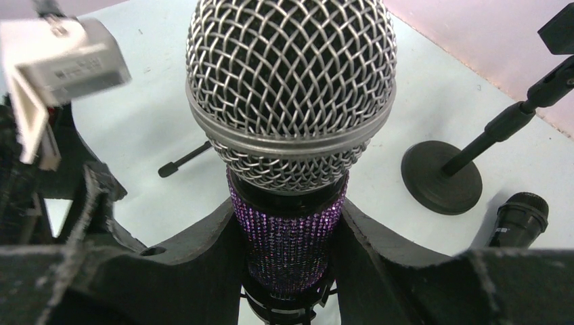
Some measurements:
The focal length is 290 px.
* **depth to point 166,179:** 36 cm
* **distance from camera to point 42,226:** 16 cm
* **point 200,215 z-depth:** 34 cm
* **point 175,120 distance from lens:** 40 cm
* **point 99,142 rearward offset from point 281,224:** 27 cm
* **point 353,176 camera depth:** 39 cm
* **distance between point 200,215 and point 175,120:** 14 cm
